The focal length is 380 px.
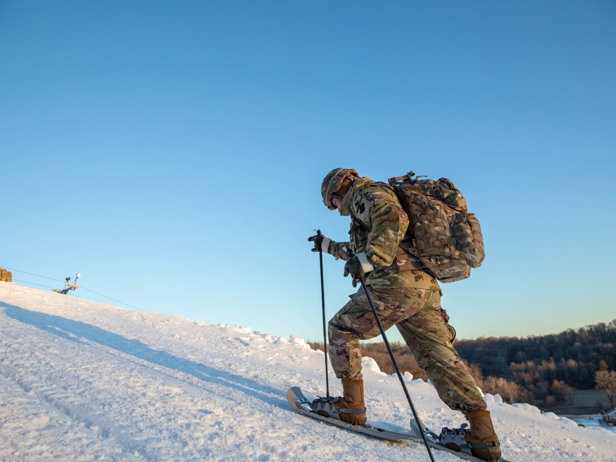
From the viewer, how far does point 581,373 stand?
7520 cm

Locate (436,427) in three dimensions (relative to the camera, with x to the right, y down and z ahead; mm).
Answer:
(1400, 2146, 4148)

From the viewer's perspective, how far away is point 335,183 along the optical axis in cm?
407

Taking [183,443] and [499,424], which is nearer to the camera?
[183,443]

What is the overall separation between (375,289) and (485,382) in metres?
65.3

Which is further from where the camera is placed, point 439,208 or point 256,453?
point 439,208

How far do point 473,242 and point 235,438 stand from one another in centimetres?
255

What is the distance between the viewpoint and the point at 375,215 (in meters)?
3.44

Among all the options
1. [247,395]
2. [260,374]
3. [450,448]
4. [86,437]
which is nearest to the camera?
[86,437]

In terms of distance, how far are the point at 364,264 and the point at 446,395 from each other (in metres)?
1.34

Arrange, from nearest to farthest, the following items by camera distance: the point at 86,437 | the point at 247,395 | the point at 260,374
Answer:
the point at 86,437 < the point at 247,395 < the point at 260,374

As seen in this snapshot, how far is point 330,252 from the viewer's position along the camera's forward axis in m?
4.49

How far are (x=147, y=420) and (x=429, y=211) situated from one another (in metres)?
2.93

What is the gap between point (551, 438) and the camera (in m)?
4.33

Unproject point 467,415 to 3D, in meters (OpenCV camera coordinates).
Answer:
(1.38, 1.59, 3.28)

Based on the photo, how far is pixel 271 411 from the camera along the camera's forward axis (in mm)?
3624

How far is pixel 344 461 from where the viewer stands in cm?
268

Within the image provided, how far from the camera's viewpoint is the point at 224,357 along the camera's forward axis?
239 inches

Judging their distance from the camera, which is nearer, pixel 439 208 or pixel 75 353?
pixel 439 208

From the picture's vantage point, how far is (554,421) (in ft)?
18.7

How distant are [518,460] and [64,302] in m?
9.93

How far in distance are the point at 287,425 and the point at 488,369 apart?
85334mm

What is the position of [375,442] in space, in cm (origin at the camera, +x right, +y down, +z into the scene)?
(57, 180, 324)
